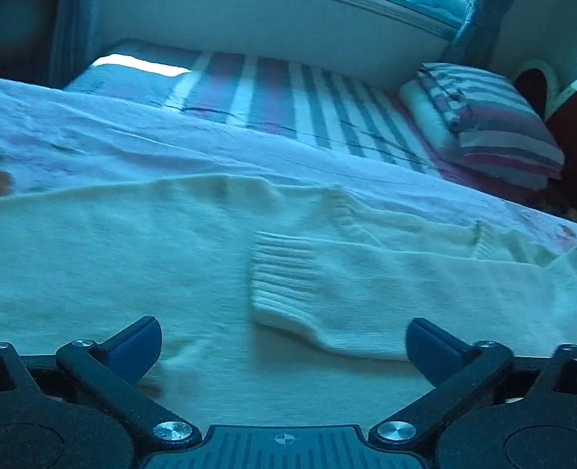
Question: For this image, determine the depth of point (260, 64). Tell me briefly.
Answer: That's 5.2 ft.

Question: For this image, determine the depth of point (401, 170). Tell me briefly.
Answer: That's 1.3 ft.

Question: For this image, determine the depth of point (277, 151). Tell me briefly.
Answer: That's 1.2 ft.

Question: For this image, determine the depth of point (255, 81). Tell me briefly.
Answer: That's 4.5 ft.

